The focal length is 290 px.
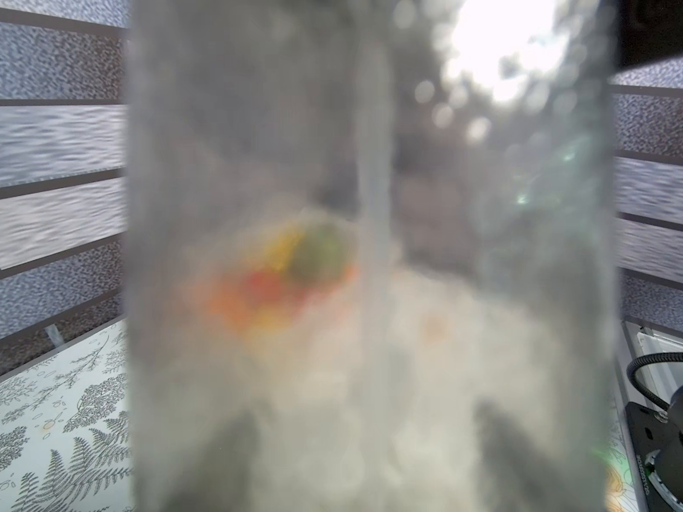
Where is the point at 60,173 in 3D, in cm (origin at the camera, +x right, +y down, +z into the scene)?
(-38.3, -10.6, 42.9)

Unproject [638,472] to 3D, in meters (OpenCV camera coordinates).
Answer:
(0.339, 0.232, 0.300)

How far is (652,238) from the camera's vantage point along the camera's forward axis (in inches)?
17.35

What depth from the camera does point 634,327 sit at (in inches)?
19.40

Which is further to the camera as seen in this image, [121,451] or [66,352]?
[66,352]

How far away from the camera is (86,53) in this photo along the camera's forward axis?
417 millimetres

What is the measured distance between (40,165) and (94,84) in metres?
0.126

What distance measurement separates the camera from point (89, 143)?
44.5cm

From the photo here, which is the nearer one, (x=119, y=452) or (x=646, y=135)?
(x=119, y=452)

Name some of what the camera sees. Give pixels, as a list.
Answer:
- held bottle (261, 132)

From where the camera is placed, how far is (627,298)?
0.492m

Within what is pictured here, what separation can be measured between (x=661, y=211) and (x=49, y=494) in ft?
2.793

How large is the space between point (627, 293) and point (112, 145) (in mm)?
905

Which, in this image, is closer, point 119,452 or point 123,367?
point 119,452

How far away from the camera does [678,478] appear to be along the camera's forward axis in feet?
0.867

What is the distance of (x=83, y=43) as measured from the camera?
41.3 centimetres

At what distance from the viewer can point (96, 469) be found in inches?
12.34

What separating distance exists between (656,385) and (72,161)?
0.899m
